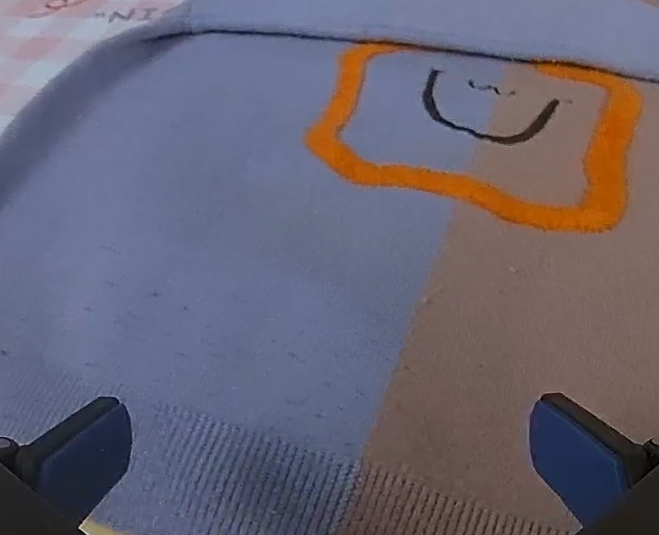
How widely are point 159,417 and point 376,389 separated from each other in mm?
64

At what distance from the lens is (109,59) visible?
329 mm

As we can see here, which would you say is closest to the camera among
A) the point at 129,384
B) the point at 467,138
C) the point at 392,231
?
the point at 129,384

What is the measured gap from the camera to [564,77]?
0.31 m

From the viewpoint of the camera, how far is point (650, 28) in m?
0.34

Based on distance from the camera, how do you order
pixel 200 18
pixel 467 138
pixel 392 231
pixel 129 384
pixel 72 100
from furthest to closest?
pixel 200 18 > pixel 72 100 > pixel 467 138 > pixel 392 231 > pixel 129 384

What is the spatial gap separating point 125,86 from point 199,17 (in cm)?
6.4

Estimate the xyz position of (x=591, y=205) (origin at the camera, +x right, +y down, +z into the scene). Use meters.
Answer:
(0.100, -0.023, 0.250)

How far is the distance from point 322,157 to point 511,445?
14.0 centimetres

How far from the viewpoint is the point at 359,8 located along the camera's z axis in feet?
1.17

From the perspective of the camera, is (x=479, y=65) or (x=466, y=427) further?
(x=479, y=65)

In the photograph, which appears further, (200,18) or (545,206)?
(200,18)

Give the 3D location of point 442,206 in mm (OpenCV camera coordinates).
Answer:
(42, -22, 252)

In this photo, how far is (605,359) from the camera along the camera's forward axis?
0.20 meters

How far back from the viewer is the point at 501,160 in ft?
0.88

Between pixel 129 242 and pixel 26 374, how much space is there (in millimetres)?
64

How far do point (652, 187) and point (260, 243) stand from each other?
156 mm

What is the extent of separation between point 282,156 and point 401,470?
14.5 cm

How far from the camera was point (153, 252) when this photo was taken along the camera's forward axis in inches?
9.60

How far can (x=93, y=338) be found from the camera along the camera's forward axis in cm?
21.8

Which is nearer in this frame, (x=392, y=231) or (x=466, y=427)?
(x=466, y=427)

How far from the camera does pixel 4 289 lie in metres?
0.24

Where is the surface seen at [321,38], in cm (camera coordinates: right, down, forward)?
(-0.4, -11.7, 34.1)
